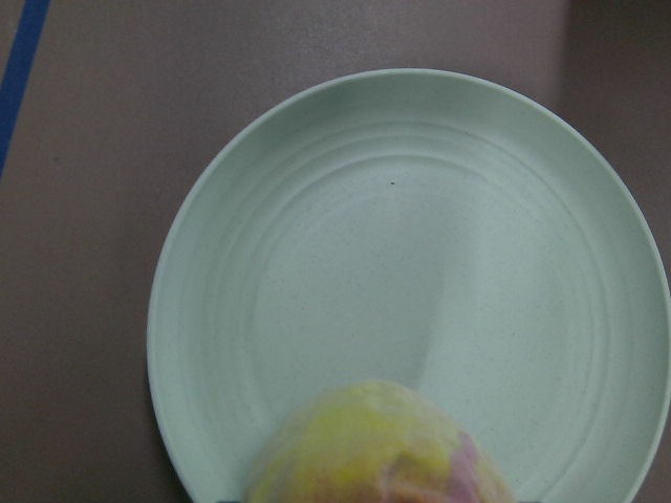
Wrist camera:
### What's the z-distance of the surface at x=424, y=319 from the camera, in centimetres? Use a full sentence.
The range from the camera to the surface at x=424, y=319 is 22.6 cm.

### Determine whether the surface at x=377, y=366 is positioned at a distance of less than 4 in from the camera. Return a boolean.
false

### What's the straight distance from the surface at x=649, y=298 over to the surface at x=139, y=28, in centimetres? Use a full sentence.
The surface at x=649, y=298 and the surface at x=139, y=28 are 26.7 cm apart.

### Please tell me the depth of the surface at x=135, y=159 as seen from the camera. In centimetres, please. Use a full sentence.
The distance from the camera to the surface at x=135, y=159 is 21.6 cm.

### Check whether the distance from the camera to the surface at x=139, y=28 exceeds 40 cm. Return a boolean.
false

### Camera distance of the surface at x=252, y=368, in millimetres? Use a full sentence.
Looking through the camera, the surface at x=252, y=368 is about 208 mm away.

